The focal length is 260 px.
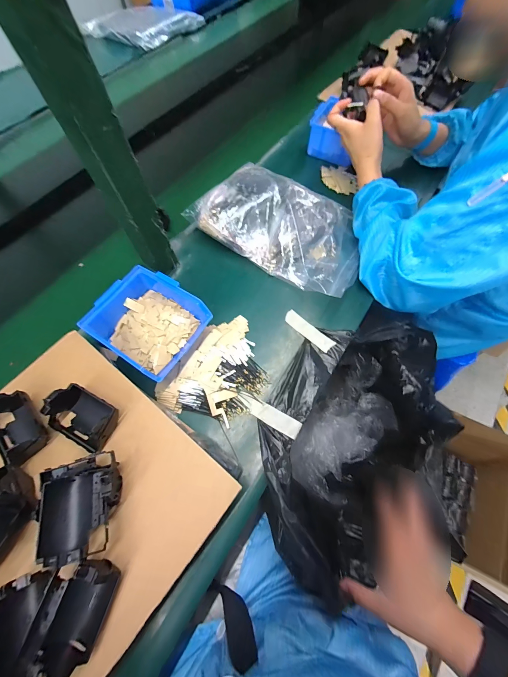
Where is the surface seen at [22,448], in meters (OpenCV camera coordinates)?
(-0.232, 0.110, 0.264)

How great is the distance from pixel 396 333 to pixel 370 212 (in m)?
0.211

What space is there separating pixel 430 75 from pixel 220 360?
88.9 cm

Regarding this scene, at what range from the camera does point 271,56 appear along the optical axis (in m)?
0.777

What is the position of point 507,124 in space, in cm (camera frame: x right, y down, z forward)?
(26.7, -22.5, 27.7)

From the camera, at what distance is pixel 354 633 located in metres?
0.304

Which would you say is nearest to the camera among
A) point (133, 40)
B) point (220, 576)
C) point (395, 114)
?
point (220, 576)

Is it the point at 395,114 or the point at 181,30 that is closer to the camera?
the point at 395,114

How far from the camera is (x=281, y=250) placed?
1.471ft

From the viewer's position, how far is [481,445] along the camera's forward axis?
815 mm

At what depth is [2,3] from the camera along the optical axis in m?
0.181

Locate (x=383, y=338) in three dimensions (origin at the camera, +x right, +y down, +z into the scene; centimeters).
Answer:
(22.6, 0.0, 45.8)

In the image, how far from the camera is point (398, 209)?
428 millimetres

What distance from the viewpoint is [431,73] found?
0.660m

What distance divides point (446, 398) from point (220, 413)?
3.841 feet

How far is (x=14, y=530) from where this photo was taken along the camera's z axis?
9.87 inches

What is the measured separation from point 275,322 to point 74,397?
0.936 ft

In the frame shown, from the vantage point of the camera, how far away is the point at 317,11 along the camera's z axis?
2.476ft

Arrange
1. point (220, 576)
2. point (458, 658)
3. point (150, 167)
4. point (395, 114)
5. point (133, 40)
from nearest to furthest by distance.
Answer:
1. point (458, 658)
2. point (220, 576)
3. point (395, 114)
4. point (150, 167)
5. point (133, 40)

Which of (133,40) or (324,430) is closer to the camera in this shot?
(324,430)

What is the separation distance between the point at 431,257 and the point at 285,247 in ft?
0.692

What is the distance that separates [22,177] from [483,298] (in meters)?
1.022

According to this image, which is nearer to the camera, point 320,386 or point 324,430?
point 320,386
